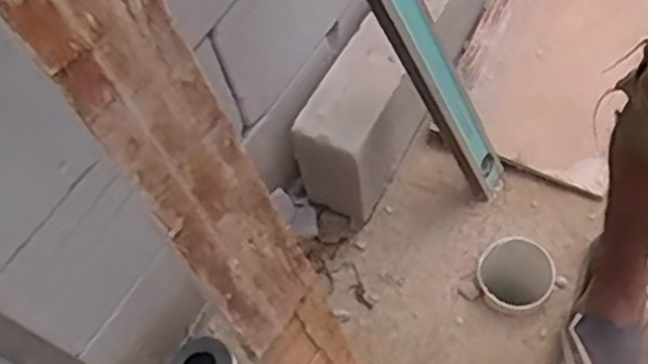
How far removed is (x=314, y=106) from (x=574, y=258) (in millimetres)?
459

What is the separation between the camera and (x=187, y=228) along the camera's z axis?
62.5cm

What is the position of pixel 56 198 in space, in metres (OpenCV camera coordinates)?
(-0.240, 0.015, 0.736)

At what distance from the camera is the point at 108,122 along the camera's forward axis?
539 millimetres

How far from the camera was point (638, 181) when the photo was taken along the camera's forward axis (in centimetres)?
79.0

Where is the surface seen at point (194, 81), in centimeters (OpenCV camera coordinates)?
(-9.5, -7.9, 59.3)

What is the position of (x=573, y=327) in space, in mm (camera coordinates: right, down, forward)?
(362, 212, 999)

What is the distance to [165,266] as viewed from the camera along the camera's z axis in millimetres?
974

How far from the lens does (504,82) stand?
1207mm

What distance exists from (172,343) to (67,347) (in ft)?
0.736

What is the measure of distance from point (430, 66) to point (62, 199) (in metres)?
0.444

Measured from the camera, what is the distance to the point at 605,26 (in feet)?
4.146

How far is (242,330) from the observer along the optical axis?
71.9 centimetres

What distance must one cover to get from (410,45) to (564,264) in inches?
17.27

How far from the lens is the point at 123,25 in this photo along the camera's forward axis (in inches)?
20.81

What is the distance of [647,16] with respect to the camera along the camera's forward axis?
1.270 meters

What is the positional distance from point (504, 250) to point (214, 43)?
1.750ft
